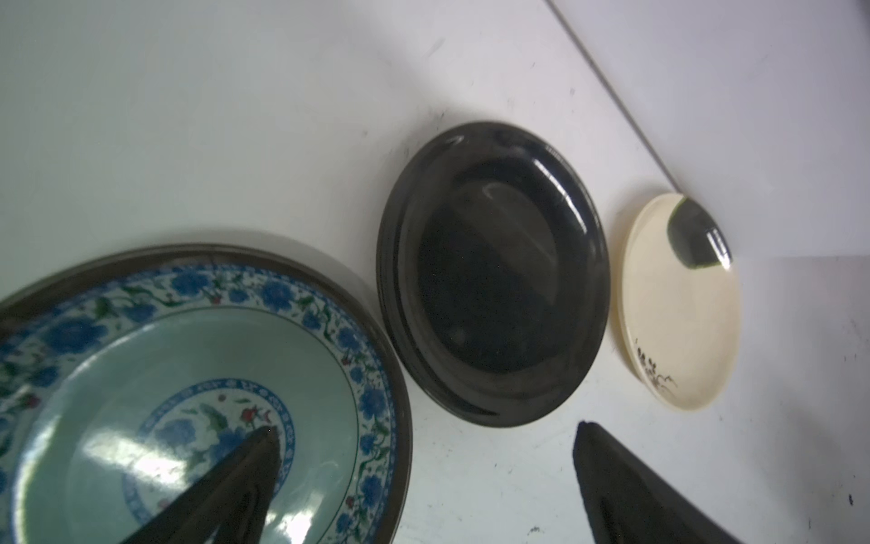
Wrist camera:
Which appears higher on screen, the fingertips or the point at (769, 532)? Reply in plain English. In the 2D image, the fingertips appear higher than the point at (769, 532).
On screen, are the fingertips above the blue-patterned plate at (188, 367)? No.
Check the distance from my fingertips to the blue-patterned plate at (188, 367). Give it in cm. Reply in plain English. 9.1 centimeters, roughly.
